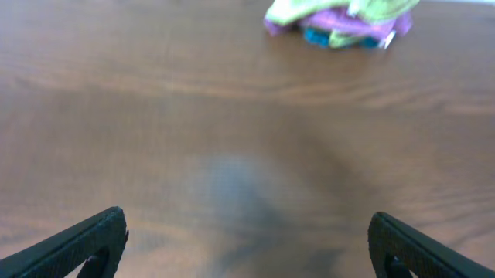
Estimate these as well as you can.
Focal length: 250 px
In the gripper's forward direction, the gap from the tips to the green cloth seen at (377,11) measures 31.4 centimetres.
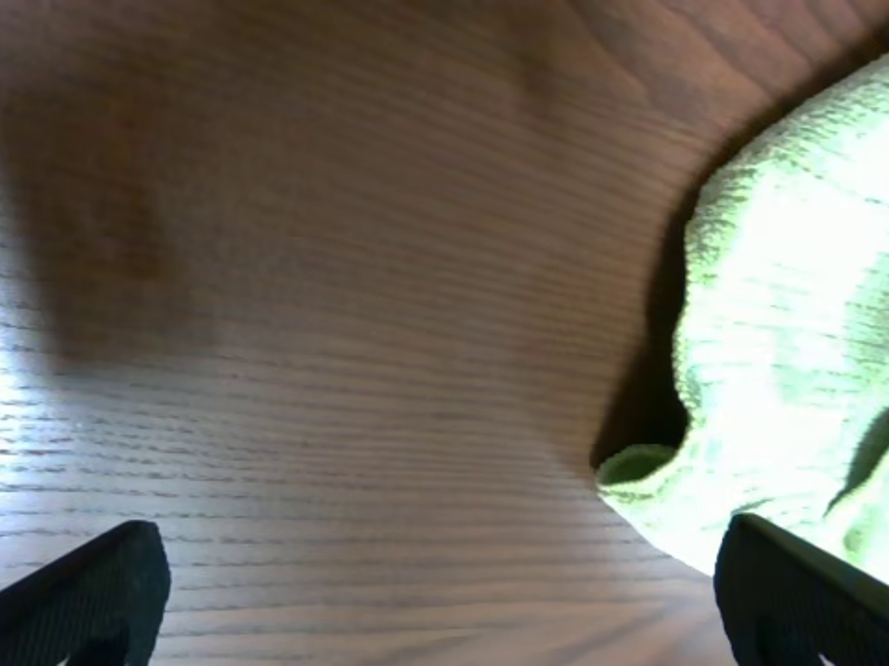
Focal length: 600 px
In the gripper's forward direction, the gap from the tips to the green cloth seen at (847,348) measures 14.3 centimetres.
